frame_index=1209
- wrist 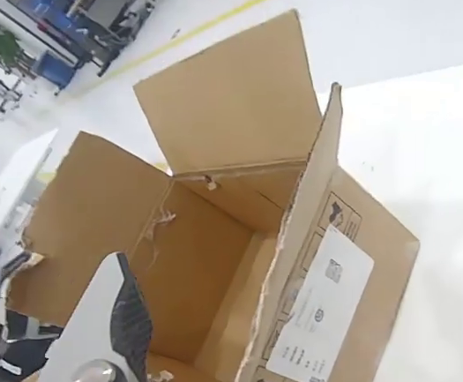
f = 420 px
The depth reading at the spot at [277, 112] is 37 cm.
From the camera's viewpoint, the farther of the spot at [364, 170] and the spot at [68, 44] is the spot at [68, 44].
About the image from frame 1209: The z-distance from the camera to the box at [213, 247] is 62 cm.
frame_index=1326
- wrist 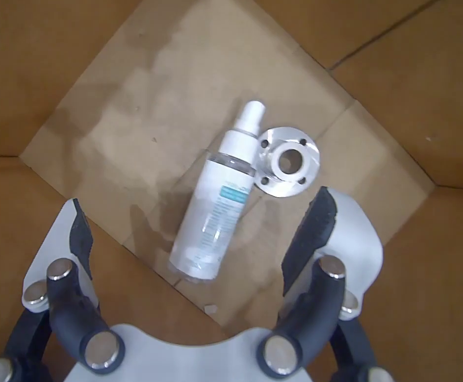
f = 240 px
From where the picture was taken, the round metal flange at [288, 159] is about 20 cm away.
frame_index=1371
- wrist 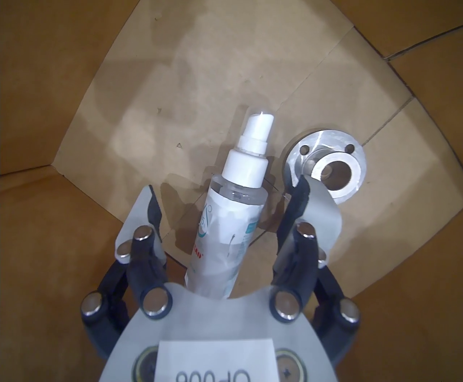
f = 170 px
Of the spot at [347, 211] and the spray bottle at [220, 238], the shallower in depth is the spray bottle at [220, 238].
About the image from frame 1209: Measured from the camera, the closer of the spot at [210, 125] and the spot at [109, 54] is the spot at [210, 125].
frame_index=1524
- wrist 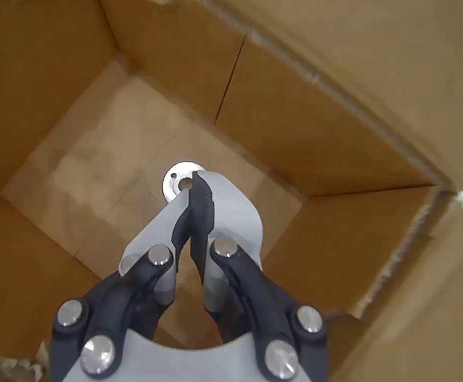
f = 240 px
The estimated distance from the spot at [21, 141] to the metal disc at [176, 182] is 17 cm.
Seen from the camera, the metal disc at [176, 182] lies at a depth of 27 cm.
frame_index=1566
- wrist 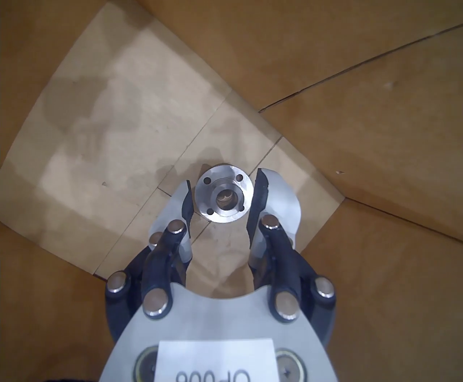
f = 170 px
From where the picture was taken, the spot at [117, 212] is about 15 cm away.
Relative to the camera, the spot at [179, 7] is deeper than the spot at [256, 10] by 3 cm.
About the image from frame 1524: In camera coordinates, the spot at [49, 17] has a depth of 16 cm.
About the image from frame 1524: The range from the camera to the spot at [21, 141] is 22 cm.
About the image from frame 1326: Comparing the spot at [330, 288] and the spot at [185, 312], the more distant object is the spot at [185, 312].
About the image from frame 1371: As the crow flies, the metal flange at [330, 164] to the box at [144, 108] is 14 cm.
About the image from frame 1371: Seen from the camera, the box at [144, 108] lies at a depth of 12 cm.
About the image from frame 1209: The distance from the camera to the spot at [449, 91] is 51 cm.
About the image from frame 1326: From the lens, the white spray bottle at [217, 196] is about 16 cm away.
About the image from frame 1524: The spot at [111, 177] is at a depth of 26 cm.
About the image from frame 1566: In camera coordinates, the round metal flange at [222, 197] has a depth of 16 cm.
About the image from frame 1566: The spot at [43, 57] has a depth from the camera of 11 cm.
